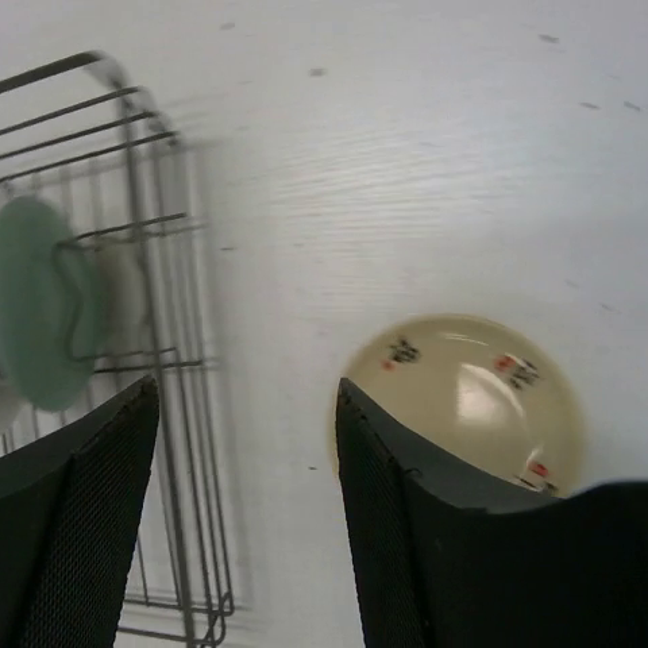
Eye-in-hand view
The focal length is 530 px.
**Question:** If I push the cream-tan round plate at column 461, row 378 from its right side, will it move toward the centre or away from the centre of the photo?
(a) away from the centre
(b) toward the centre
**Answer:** (b) toward the centre

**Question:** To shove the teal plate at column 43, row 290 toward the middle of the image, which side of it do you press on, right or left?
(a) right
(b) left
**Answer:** (b) left

